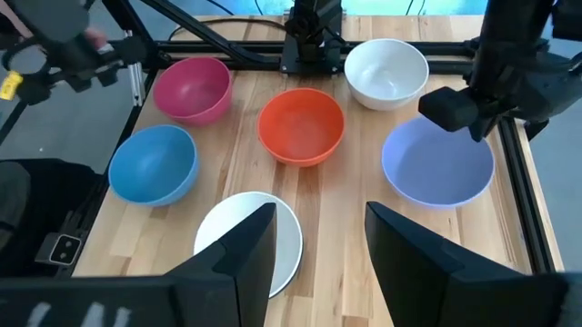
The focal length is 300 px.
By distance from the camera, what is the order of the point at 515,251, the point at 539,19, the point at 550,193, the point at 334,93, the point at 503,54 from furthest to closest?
the point at 550,193 → the point at 334,93 → the point at 515,251 → the point at 503,54 → the point at 539,19

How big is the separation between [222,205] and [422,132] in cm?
34.9

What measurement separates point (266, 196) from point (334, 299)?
0.187 meters

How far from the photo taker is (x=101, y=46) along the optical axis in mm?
368

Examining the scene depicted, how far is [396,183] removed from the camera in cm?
48.7

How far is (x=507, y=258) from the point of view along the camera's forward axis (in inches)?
17.63

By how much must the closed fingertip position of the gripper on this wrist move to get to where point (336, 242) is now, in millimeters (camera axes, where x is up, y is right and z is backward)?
(-109, 54, -373)

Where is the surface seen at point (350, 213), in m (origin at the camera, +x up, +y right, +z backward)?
(-0.085, 0.092, -0.502)

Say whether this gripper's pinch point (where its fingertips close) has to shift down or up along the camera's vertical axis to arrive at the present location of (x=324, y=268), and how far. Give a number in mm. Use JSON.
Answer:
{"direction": "down", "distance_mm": 146}

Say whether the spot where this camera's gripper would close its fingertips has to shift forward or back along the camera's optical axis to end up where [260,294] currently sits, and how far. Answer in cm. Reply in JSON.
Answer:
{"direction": "back", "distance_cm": 3.1}

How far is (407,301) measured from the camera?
0.244 feet

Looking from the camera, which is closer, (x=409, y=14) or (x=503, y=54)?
(x=503, y=54)

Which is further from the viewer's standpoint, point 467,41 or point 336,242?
point 467,41

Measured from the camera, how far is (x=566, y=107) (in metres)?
0.306

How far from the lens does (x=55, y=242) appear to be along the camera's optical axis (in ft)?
1.519

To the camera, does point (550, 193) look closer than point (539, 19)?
No

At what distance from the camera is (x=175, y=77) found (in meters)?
0.597

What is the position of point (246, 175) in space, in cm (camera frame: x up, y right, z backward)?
(-2.2, -9.2, -55.0)

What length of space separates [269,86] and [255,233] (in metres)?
0.600

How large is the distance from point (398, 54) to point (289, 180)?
0.332 m

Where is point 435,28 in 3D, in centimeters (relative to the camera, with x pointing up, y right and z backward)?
(31.4, 32.1, -67.9)

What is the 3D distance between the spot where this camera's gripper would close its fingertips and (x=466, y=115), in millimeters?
304

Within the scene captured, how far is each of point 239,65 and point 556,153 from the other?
1618 millimetres

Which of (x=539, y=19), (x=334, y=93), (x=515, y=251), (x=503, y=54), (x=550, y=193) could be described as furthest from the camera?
(x=550, y=193)

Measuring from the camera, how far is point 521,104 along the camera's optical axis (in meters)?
0.326

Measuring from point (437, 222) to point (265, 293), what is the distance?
0.468m

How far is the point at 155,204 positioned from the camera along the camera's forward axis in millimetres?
480
